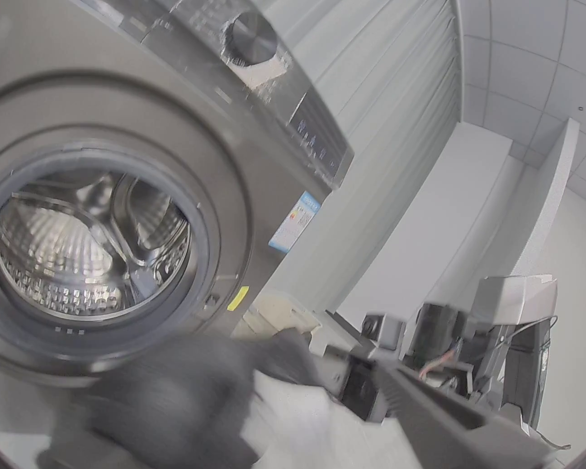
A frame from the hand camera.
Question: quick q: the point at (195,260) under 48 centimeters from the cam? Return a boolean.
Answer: True

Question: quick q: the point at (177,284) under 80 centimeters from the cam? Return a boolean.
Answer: True

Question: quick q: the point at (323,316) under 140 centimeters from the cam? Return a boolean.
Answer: False

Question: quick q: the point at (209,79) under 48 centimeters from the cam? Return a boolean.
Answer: True

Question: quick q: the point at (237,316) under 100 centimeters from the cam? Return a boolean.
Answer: True

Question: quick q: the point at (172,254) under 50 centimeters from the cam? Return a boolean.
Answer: False

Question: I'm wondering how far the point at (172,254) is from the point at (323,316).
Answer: Around 200.4 centimeters, point to point.

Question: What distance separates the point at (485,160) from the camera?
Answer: Looks like 223.2 centimeters.

